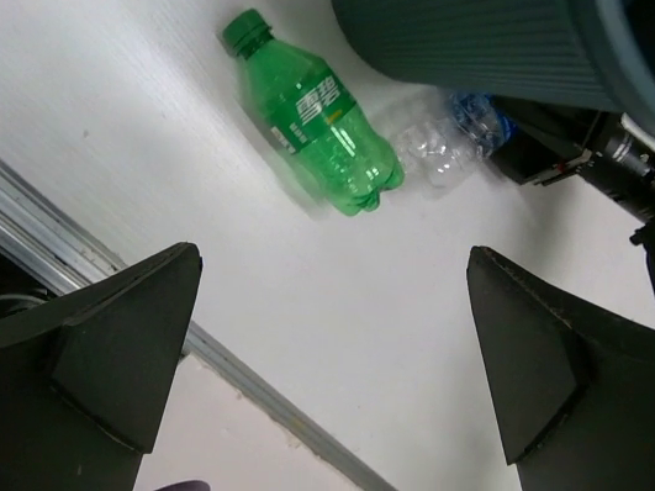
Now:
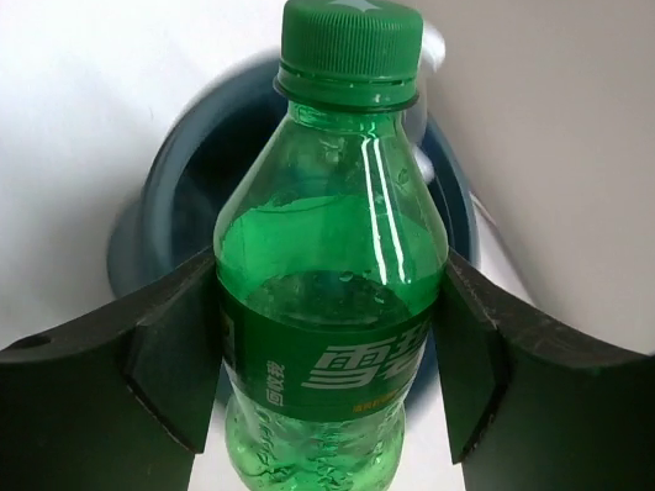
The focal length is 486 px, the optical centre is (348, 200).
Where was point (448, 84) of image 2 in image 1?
out of view
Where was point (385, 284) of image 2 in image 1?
moved
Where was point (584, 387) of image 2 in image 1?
on the gripper
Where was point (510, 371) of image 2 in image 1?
on the gripper
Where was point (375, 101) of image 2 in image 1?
moved
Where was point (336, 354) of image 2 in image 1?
moved
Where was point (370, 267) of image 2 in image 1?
moved
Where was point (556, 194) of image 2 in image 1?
out of view
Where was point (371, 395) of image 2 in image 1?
moved
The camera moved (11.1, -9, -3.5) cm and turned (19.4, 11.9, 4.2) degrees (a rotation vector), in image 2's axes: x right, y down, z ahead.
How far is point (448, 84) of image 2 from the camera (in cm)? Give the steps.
In image 1: out of view, so can't triangulate
Estimated depth: about 66.0 cm
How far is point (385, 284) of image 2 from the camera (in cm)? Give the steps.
In image 1: it moved, so can't triangulate
Estimated depth: about 10.8 cm
